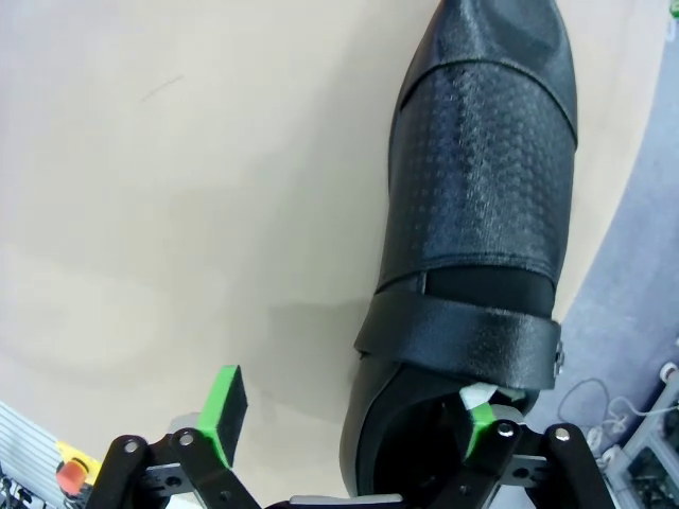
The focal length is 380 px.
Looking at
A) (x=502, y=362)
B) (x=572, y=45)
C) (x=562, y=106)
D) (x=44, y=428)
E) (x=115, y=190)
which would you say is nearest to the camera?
(x=502, y=362)

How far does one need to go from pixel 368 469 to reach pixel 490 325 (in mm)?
75

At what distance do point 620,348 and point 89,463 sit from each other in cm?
170.4

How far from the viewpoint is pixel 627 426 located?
1361 millimetres

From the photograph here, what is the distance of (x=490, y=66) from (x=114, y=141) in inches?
7.41

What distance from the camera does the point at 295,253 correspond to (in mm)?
196

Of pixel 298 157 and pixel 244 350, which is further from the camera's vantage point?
pixel 244 350

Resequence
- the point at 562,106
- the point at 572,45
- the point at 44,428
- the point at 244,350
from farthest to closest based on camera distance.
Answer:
the point at 44,428 → the point at 244,350 → the point at 572,45 → the point at 562,106

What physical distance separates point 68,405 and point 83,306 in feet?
0.361

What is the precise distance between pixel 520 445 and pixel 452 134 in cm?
10.3

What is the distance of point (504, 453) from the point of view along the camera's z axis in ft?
0.267

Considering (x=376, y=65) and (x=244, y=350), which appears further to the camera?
(x=244, y=350)

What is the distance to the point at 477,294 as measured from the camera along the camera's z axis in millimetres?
114

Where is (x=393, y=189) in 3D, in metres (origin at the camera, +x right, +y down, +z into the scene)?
(0.021, -0.029, 0.150)

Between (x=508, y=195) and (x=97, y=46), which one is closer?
(x=508, y=195)

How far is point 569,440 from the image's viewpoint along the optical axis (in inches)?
3.21

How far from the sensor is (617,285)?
1.159 meters

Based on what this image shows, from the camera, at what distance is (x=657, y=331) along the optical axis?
1.208 m

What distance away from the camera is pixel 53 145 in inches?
7.01

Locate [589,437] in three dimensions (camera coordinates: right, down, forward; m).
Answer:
(1.160, 0.810, 1.387)

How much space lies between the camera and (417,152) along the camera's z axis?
13.7 centimetres

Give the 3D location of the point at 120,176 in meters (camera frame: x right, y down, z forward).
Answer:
(-0.121, -0.048, 0.185)

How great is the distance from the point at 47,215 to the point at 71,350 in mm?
99
